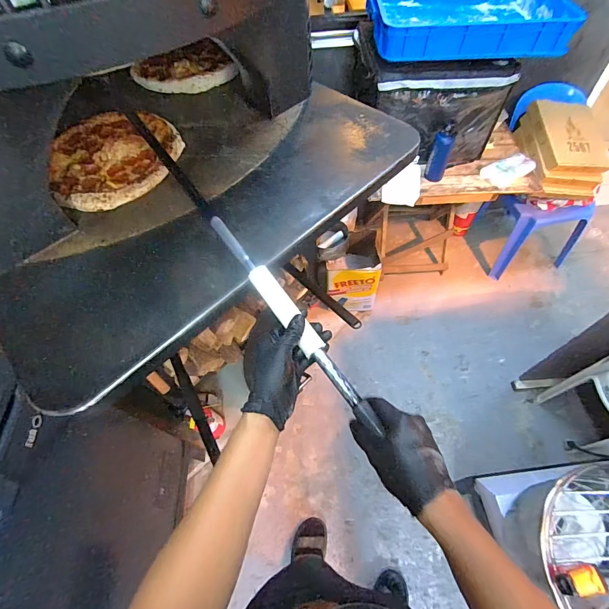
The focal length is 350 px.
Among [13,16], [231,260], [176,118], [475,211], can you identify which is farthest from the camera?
[475,211]

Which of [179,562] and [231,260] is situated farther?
[231,260]

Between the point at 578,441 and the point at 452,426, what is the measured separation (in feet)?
1.618

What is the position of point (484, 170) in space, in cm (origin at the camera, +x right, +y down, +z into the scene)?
(69.2, -51.6, 127.7)

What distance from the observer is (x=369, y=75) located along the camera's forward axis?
43.32 inches

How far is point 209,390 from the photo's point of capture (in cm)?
149.3

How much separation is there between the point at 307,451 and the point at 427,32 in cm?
154.9

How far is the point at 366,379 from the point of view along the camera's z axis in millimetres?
1586

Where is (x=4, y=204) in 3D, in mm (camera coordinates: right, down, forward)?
(-435, -148, 522)

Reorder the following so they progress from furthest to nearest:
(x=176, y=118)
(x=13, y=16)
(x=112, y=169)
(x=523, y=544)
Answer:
1. (x=523, y=544)
2. (x=176, y=118)
3. (x=112, y=169)
4. (x=13, y=16)

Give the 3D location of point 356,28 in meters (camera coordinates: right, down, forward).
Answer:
(0.200, -1.053, 1.255)

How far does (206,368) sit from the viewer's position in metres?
1.131

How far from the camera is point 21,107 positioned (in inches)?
18.13

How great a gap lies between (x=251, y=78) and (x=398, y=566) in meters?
1.583

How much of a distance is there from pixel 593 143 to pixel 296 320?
1.566m

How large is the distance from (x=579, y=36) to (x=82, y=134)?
5.873ft

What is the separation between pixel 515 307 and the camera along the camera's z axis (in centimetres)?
172.1

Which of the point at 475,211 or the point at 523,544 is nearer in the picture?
the point at 523,544

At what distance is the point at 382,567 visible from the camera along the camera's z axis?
1301mm

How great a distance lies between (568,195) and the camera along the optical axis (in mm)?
1425

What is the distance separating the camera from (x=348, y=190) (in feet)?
2.057

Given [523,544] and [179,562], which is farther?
[523,544]

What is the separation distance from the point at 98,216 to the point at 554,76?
1824 mm
